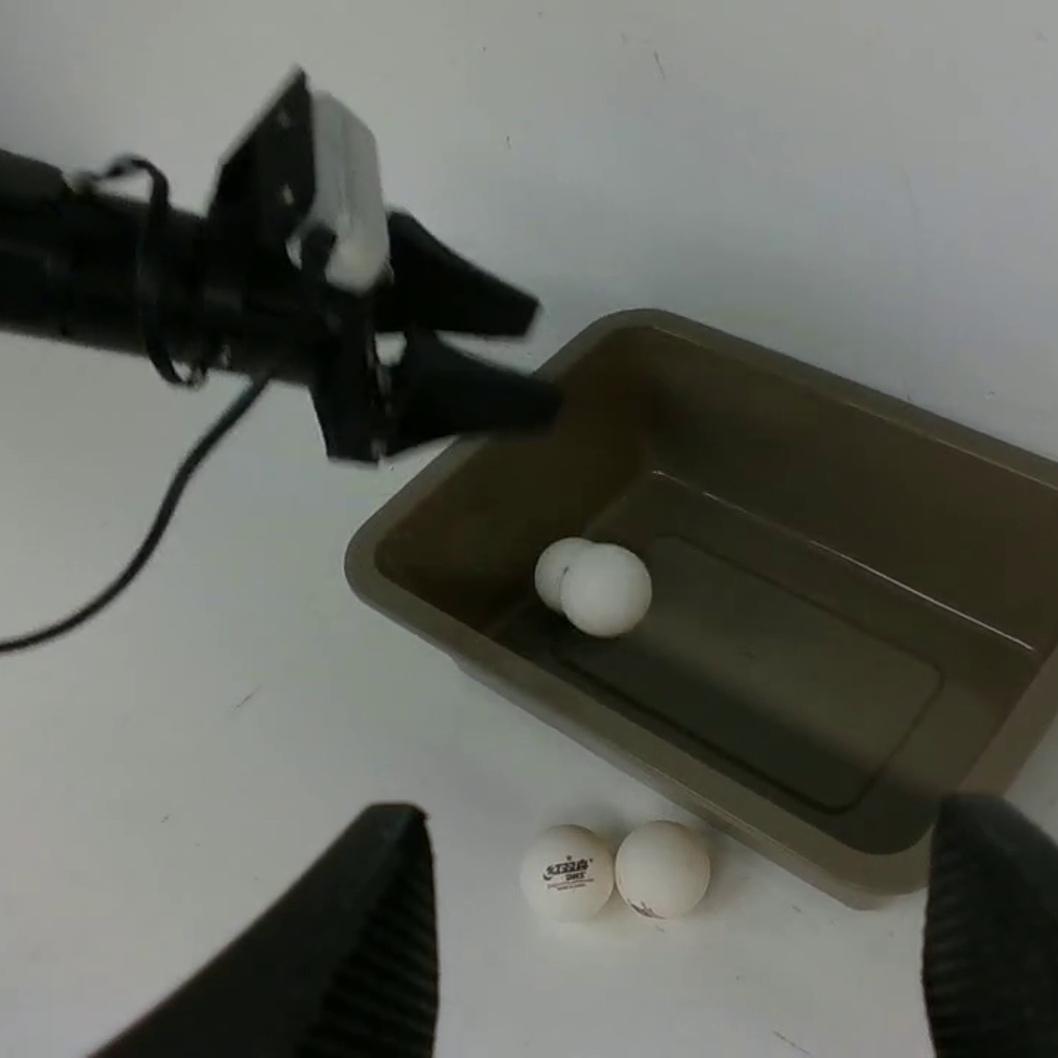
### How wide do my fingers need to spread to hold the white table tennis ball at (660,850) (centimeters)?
4.0 centimeters

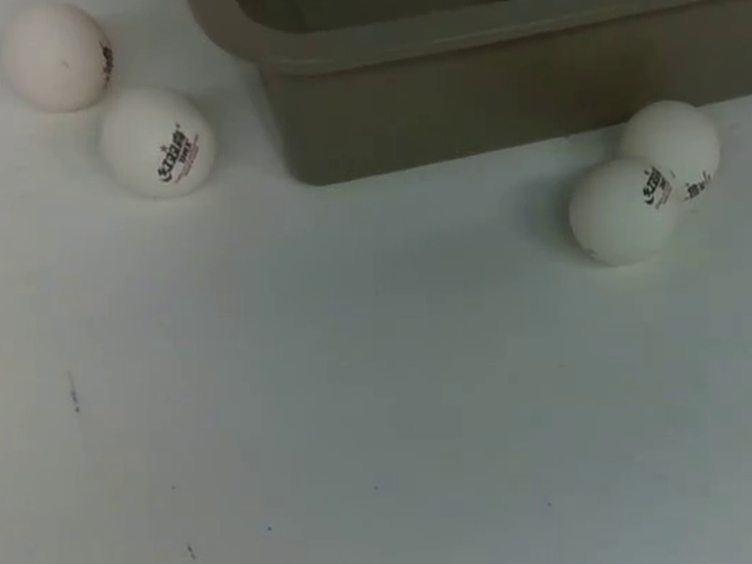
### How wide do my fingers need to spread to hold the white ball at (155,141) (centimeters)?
4.0 centimeters

